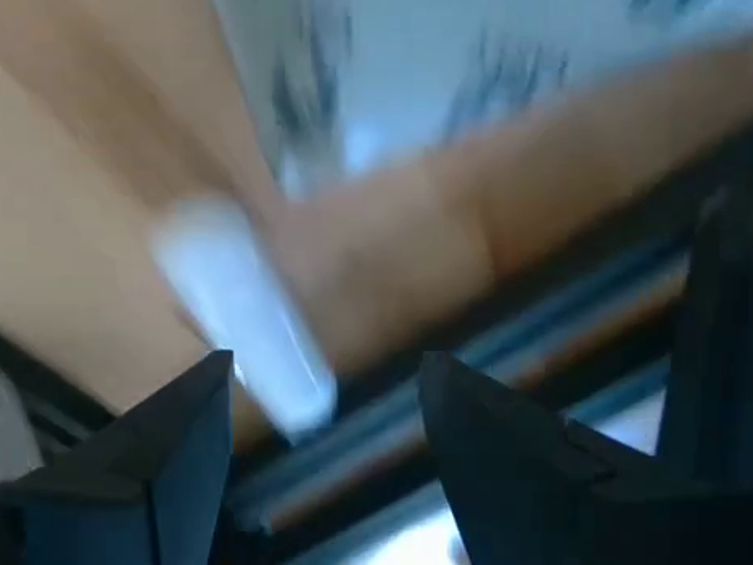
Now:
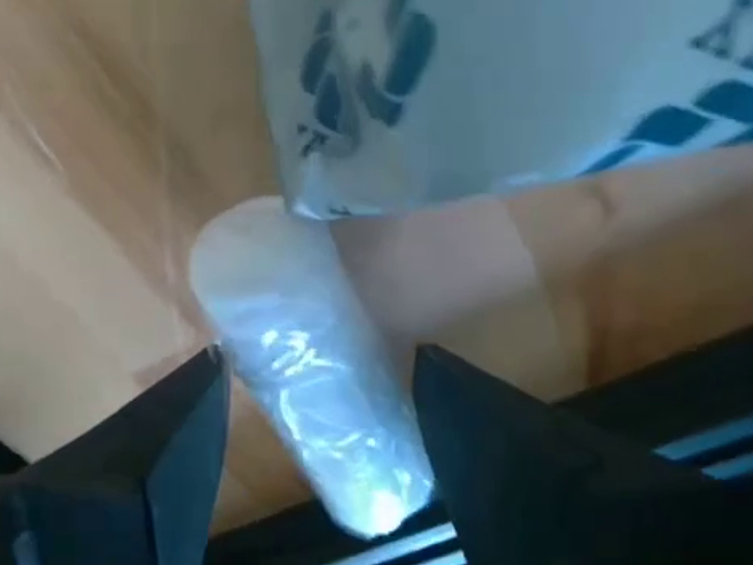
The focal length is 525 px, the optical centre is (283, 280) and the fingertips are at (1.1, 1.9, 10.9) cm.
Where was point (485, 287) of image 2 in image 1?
[406, 214]
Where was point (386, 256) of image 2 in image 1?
[334, 201]
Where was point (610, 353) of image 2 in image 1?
[503, 248]
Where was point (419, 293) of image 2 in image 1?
[360, 222]
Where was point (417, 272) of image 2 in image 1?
[359, 211]
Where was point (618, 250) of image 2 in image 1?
[493, 178]
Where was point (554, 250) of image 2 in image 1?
[447, 183]
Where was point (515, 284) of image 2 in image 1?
[423, 209]
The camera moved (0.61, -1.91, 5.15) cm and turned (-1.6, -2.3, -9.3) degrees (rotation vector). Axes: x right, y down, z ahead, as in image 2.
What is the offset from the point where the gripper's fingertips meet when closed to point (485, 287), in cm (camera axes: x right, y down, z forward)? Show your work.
Same point in image 1: (406, 214)
Lens distortion: small
Without the rotation = (406, 214) rotated by (1.6, 2.3, 9.3) degrees = (439, 221)
Disparity in y = 221 - 287 = -66 px
Pixels from centre = 221 - 280 = -59 px
Depth = (focal length * move down - pixels from centre * move ahead) / disparity = (525 * (-1.91) - (-59) * 5.15) / (-66) = (-1002.75 - (-303.85)) / (-66) = -698.9 / (-66) = 10.6 cm
Right of the camera = (x - centre x) * depth / focal length = (485 - 283) * 10.6 / 525 = 4.1 cm
Down from the camera = (y - centre y) * depth / focal length = (287 - 280) * 10.6 / 525 = 0.1 cm
Offset = (right, down, depth) - fingertips = (4.1, 0.1, 10.6) - (1.1, 1.9, 10.9) = (3.0, -1.8, -0.3) cm
Between the fingers? maybe
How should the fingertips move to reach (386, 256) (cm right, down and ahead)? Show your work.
Same point in image 1: (334, 201)
Lens distortion: small
Without the rotation = (334, 201) rotated by (1.6, 2.3, 9.3) degrees = (369, 197)
Disparity in y = 197 - 256 = -59 px
Pixels from centre = 197 - 280 = -83 px
Depth = (focal length * move down - pixels from centre * move ahead) / disparity = (525 * (-1.91) - (-83) * 5.15) / (-59) = (-1002.75 - (-427.45)) / (-59) = -575.3 / (-59) = 9.8 cm
Right of the camera = (x - centre x) * depth / focal length = (386 - 283) * 9.8 / 525 = 1.9 cm
Down from the camera = (y - centre y) * depth / focal length = (256 - 280) * 9.8 / 525 = -0.4 cm
Offset = (right, down, depth) - fingertips = (1.9, -0.4, 9.8) - (1.1, 1.9, 10.9) = (0.8, -2.3, -1.1) cm
Between the fingers? no
